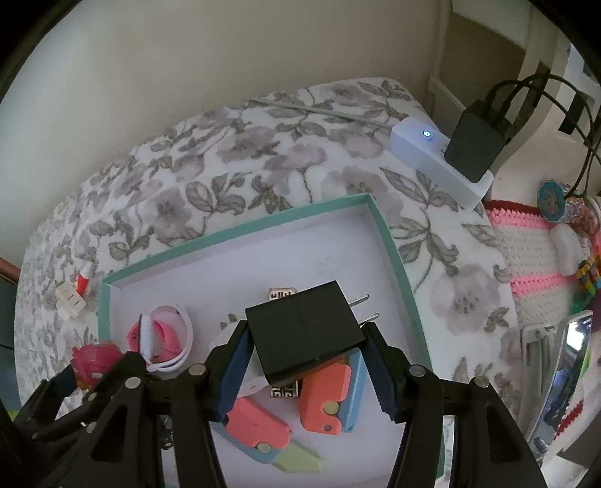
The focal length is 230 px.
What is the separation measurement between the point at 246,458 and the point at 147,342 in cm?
12.5

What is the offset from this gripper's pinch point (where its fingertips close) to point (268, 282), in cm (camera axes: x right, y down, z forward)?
(-3.0, -2.2, 5.7)

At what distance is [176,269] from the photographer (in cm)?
20.3

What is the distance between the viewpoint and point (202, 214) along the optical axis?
22.4 cm

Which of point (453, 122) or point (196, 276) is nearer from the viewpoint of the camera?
point (196, 276)

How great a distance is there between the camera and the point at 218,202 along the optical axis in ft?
0.731

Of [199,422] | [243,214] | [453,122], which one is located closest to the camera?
[199,422]

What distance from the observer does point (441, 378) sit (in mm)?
143

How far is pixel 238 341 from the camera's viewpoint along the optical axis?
0.093 m

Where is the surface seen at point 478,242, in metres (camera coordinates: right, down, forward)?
(0.165, -0.021, 0.174)

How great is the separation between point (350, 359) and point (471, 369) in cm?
11.1

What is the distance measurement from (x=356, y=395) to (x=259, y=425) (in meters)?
0.071

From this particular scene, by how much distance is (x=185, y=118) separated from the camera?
1.086 feet

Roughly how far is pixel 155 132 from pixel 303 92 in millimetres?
301

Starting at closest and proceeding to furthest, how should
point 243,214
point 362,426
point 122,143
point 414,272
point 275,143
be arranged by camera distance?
point 362,426
point 414,272
point 243,214
point 275,143
point 122,143

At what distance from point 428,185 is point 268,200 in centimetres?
16.1

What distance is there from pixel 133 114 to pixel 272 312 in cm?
47.5

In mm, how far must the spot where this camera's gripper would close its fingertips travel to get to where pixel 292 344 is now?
28

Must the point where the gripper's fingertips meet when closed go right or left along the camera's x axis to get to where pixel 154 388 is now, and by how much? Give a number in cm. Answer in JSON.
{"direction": "left", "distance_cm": 5.7}

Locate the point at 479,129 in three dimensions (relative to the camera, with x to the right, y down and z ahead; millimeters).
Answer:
(135, -105, 117)

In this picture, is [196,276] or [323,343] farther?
[196,276]

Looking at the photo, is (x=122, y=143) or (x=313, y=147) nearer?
(x=313, y=147)

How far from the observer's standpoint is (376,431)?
136 millimetres

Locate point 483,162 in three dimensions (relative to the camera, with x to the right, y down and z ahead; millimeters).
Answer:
(150, -86, 137)

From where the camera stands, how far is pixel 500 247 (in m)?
0.171

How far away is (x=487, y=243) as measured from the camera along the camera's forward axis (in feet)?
0.565

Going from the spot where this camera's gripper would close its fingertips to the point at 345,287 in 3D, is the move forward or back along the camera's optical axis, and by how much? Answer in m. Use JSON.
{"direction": "forward", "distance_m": 0.048}
